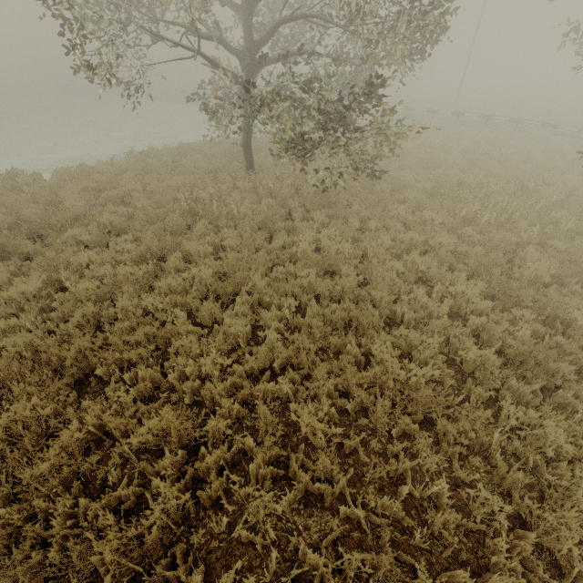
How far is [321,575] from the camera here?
2.79m

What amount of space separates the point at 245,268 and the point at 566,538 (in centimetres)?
614

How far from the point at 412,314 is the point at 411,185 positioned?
736 centimetres

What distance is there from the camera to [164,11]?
997 cm

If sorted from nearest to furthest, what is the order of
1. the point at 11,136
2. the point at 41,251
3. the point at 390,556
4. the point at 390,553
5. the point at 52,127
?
the point at 390,556 < the point at 390,553 < the point at 41,251 < the point at 11,136 < the point at 52,127

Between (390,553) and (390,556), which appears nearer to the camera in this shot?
(390,556)

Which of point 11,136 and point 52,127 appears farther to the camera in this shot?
point 52,127

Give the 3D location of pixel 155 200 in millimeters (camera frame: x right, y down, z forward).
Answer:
(-4351, -2896, 9312)

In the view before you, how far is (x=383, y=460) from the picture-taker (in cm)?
371

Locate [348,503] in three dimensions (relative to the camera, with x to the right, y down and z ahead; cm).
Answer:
(65, 244, 335)

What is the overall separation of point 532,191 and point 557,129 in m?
14.6

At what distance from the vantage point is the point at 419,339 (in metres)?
4.90

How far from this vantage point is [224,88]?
48.6 ft

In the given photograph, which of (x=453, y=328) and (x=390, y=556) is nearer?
(x=390, y=556)

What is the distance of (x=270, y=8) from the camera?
40.0 ft

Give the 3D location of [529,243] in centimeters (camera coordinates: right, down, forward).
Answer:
(635, -128, 777)

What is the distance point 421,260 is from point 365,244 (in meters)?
1.43

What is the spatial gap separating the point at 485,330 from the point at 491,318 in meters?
0.24

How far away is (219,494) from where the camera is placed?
11.2ft

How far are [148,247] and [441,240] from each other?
23.4 feet

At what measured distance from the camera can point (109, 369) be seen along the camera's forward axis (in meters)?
4.70

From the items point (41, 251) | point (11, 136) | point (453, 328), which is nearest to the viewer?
point (453, 328)

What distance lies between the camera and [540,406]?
4.11m
